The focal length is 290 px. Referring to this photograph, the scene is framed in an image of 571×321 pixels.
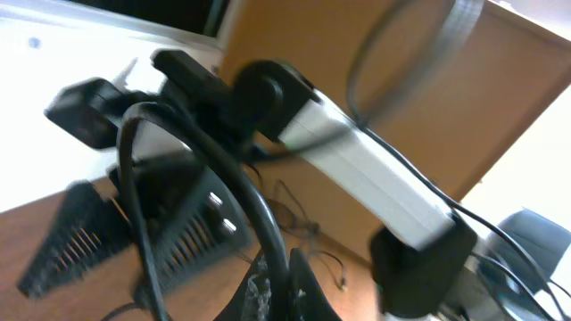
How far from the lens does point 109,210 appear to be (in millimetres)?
228

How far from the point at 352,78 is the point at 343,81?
2.9 centimetres

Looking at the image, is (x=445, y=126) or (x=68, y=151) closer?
(x=68, y=151)

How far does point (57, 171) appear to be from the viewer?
607mm

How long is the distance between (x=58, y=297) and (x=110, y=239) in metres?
0.374

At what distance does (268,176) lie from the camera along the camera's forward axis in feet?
3.388

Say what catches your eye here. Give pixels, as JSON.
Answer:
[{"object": "cable", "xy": [260, 205]}]

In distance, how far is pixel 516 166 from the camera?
85.35 inches

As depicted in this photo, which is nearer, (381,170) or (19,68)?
(381,170)

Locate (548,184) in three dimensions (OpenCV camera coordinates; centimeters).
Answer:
(194.5, 17.2, 212.6)

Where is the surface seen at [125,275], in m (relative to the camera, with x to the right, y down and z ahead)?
(-0.309, 0.219, 0.552)

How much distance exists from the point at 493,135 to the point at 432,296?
0.649 m

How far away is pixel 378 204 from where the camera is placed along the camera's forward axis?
287 mm

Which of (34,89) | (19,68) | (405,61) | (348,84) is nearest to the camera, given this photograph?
(19,68)

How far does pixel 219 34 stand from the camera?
3.080 feet

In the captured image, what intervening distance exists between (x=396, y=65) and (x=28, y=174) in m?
0.884

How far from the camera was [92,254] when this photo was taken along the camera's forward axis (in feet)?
0.689

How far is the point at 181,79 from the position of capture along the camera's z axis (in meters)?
0.266
